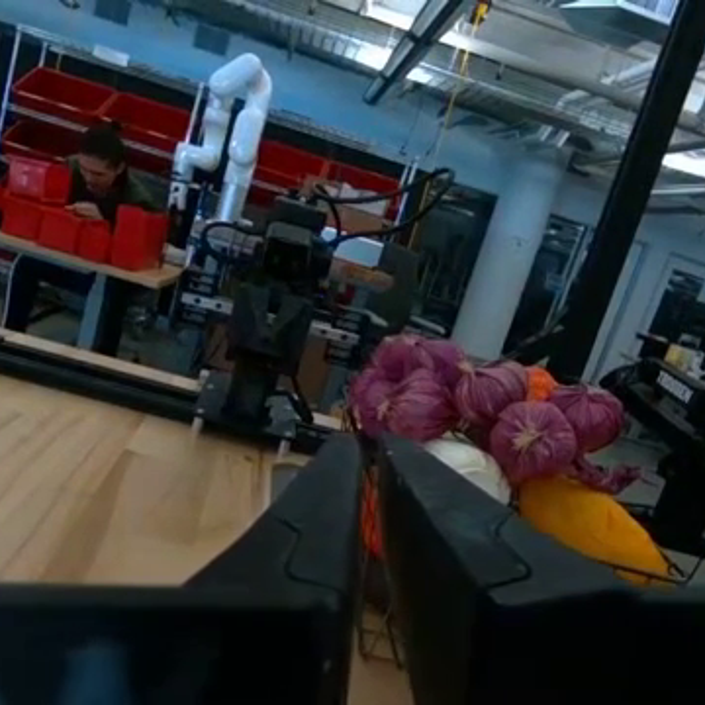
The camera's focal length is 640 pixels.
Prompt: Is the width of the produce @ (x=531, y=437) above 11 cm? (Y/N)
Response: N

